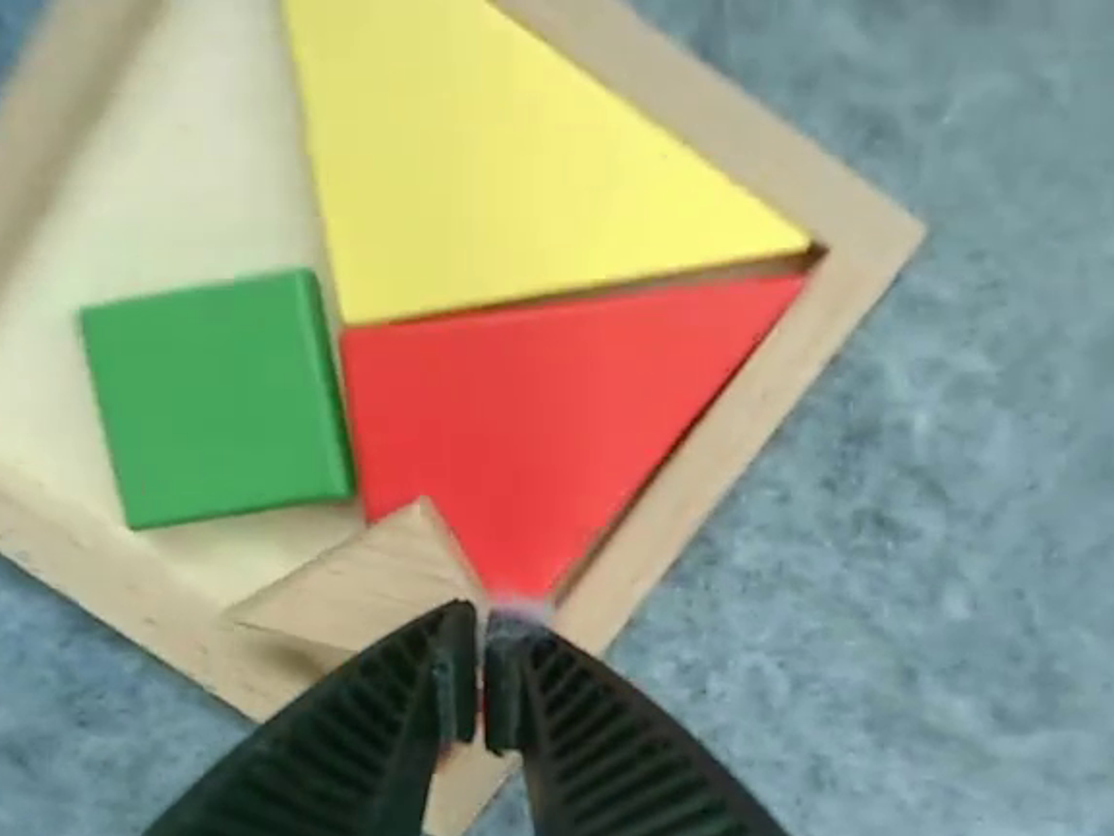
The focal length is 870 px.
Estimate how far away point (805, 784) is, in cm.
14.5
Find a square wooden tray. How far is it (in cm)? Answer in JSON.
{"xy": [136, 165], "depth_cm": 13.4}
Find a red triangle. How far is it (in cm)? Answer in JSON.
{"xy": [523, 417], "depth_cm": 12.9}
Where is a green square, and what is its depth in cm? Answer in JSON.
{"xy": [213, 378], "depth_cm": 13.0}
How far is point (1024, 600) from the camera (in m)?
0.138
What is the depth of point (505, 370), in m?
0.128
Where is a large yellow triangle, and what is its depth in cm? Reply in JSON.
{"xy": [484, 175], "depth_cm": 12.4}
